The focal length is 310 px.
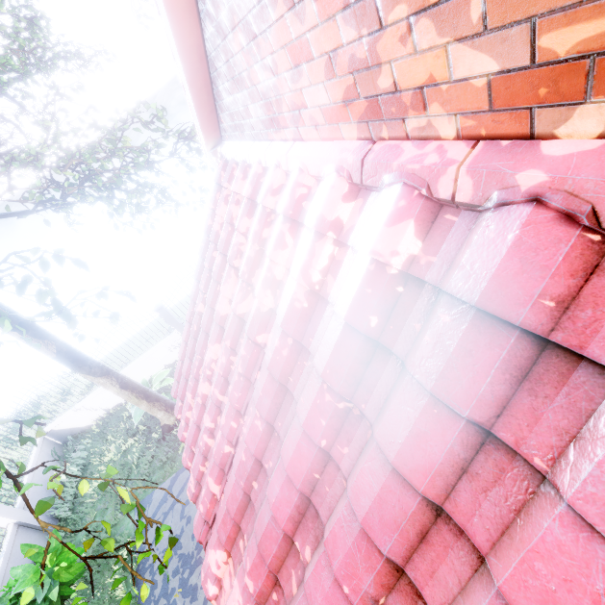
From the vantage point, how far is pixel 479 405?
1.17m

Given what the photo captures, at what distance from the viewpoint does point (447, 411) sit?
1.26 meters

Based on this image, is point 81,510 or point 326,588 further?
point 81,510

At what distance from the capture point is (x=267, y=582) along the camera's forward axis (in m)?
2.39

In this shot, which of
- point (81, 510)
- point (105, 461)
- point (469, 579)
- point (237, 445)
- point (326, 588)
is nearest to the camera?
point (469, 579)

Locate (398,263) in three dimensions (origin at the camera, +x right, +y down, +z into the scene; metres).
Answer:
(0.50, -0.20, 1.58)

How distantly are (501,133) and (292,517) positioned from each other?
2.53 m

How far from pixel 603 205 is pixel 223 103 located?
3.94 m

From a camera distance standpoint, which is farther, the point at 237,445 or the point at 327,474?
the point at 237,445

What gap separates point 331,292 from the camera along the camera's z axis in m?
2.13

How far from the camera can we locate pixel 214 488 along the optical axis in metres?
3.58

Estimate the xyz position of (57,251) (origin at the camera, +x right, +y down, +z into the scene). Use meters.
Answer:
(-2.00, -0.41, 2.52)

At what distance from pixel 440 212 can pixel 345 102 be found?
938 millimetres

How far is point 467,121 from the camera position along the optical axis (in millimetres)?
1292

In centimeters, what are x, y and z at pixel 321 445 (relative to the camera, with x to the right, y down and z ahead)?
(12, 91, 195)

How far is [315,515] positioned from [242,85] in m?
3.63

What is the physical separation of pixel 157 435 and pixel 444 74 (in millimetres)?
12027

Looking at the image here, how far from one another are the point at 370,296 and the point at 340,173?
3.09ft

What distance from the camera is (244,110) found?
3283 mm

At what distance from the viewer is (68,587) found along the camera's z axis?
6.77 meters

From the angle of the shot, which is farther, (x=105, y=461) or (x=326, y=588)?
(x=105, y=461)

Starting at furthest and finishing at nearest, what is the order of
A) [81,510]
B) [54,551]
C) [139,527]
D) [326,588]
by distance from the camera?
[81,510]
[54,551]
[139,527]
[326,588]

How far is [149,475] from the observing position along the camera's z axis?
9.45 m
